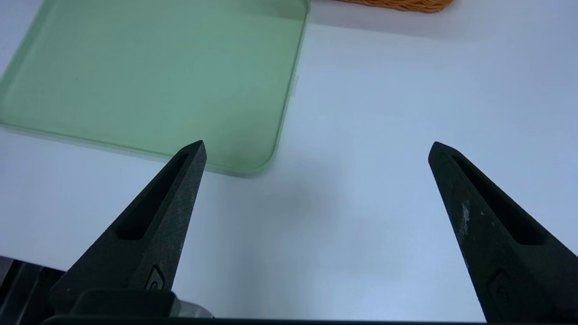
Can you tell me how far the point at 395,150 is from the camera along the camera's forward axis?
33.7 centimetres

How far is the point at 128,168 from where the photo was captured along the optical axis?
1.147 feet

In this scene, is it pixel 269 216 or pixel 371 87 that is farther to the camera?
pixel 371 87

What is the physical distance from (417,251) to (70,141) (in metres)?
0.428

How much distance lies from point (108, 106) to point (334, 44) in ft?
0.994

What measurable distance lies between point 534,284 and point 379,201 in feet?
0.863

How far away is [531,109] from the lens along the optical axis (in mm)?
341

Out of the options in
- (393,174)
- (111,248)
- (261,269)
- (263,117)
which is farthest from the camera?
(263,117)

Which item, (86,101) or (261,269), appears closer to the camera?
(261,269)

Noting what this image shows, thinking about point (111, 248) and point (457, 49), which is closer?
point (111, 248)

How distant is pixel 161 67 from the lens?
385mm

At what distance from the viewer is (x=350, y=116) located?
352 mm

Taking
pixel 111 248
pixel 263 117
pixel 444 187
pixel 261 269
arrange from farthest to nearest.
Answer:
pixel 263 117, pixel 261 269, pixel 444 187, pixel 111 248

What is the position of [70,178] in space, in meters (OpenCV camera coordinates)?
(-0.267, 0.016, 0.350)

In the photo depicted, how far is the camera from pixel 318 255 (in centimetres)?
30.9

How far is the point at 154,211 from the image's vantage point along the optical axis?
8.6 cm

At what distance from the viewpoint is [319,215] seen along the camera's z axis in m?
0.320

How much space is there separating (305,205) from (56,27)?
43.5 cm

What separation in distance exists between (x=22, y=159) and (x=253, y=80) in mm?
304

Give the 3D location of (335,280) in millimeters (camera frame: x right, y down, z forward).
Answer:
(45, 120, 301)

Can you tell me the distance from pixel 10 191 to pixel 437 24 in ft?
1.882

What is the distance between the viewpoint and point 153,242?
0.073 meters

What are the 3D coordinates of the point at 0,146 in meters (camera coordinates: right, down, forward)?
(-0.368, -0.023, 0.367)
